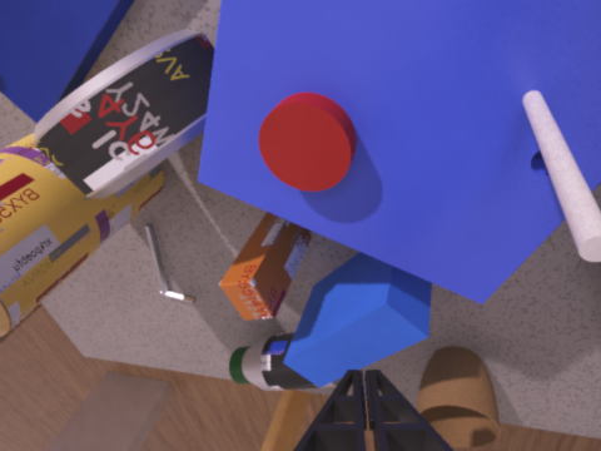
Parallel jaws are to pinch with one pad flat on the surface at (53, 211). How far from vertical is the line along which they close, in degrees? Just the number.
90

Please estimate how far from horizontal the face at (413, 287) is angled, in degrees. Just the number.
90

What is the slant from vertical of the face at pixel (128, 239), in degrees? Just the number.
90

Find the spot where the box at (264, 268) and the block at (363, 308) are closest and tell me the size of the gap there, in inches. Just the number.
1

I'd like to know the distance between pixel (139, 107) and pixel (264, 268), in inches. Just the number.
4

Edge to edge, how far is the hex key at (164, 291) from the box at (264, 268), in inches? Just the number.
4

